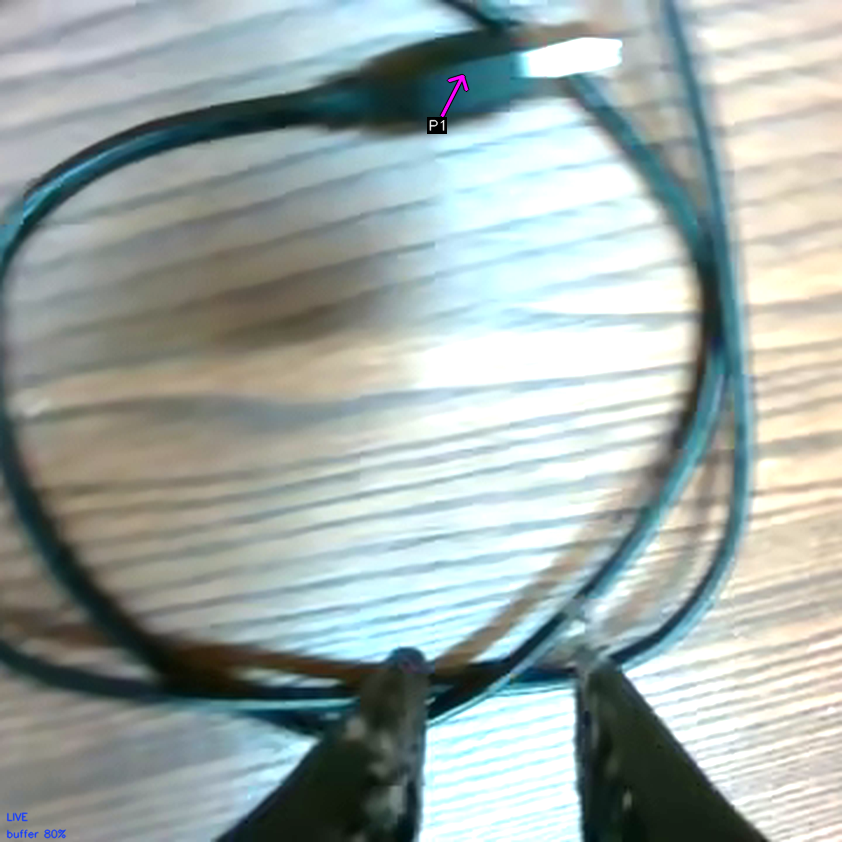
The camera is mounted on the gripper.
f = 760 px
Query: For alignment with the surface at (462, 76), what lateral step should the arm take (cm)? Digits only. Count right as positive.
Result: -0.9
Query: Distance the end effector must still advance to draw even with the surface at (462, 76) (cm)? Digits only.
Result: 8.0
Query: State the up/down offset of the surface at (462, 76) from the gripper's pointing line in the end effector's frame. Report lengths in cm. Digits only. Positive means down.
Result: -6.8
